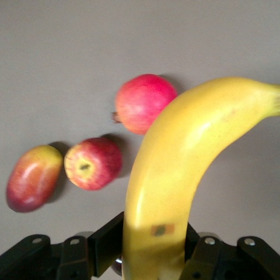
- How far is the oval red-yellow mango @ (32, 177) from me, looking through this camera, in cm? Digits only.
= 32
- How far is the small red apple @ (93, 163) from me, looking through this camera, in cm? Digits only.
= 28
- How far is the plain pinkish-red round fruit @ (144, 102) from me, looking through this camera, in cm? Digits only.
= 25
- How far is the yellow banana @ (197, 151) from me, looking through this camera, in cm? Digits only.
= 11
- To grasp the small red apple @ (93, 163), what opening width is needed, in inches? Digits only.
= 3
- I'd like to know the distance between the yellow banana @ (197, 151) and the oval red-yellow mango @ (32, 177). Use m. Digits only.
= 0.30
